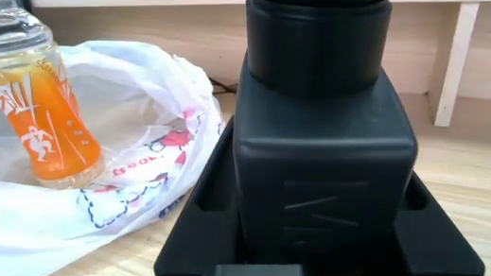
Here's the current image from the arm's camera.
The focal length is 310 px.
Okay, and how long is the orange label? 124 millimeters
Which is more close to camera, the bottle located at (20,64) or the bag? the bottle
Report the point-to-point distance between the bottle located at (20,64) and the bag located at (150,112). 197 millimeters
